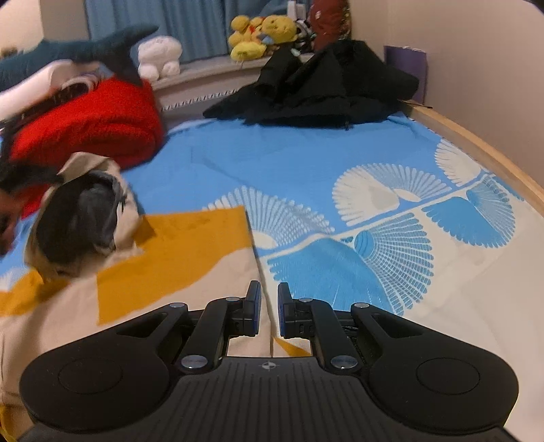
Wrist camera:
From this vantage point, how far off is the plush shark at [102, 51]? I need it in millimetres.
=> 507
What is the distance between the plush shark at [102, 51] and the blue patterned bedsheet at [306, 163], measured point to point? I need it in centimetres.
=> 71.8
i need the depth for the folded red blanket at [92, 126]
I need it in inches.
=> 19.1
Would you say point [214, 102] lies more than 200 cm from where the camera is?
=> nope
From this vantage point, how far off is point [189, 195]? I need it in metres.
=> 0.487
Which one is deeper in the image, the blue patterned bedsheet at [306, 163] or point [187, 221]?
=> blue patterned bedsheet at [306, 163]
